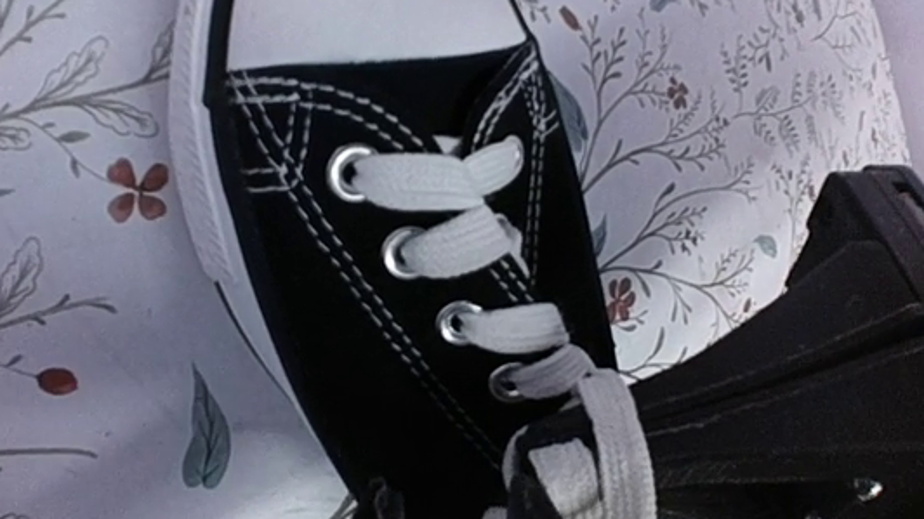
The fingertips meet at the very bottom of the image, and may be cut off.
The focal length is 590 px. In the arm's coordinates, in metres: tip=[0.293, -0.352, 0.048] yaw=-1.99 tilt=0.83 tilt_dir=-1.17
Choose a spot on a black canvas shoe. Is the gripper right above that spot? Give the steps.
Black canvas shoe: at (381, 190)
Where the gripper would land: (413, 484)
Offset right in the image ≈ -0.013 m
Offset up in the image ≈ 0.054 m
Image right, in the arm's axes = (cos(yaw), sin(yaw)) = (cos(-1.99), sin(-1.99)) = (-0.407, -0.913)
Image up, in the arm's axes = (-sin(yaw), cos(yaw)) = (0.913, -0.407)
Move = offset right × image right + offset up × image up = -0.013 × (-0.407, -0.913) + 0.054 × (0.913, -0.407) = (0.055, -0.010) m
Target = tip + move = (0.293, -0.352) + (0.055, -0.010) = (0.348, -0.362) m
Distance to move = √(0.055² + (-0.010)²) = 0.056 m
Lined up (within 0.02 m)? 0.056 ≥ 0.02, so no
